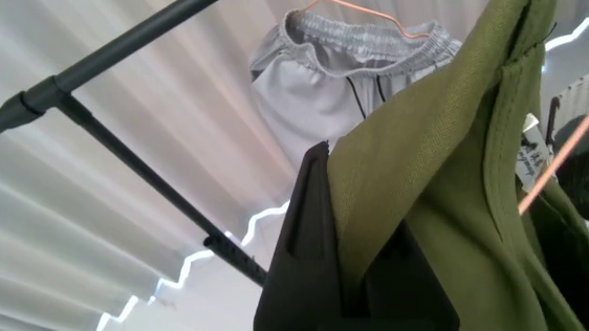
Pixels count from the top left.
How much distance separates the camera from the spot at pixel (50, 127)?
roughly 1135 mm
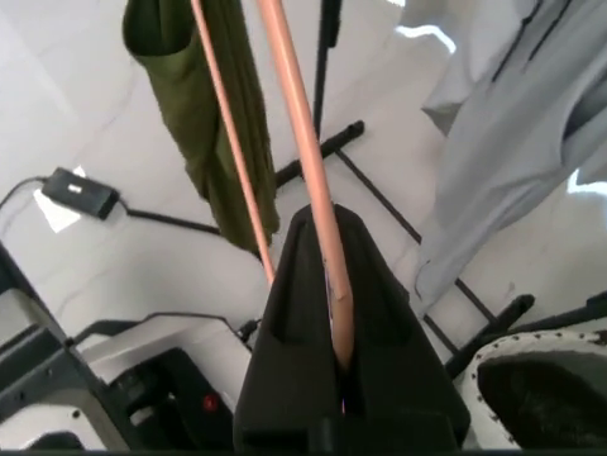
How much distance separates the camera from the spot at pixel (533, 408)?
roughly 1041 mm
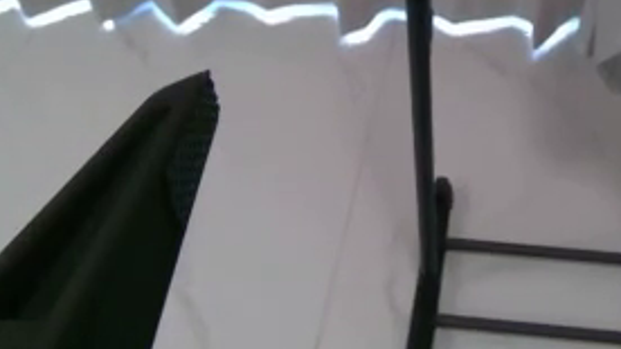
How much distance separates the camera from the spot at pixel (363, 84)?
roughly 1533 mm
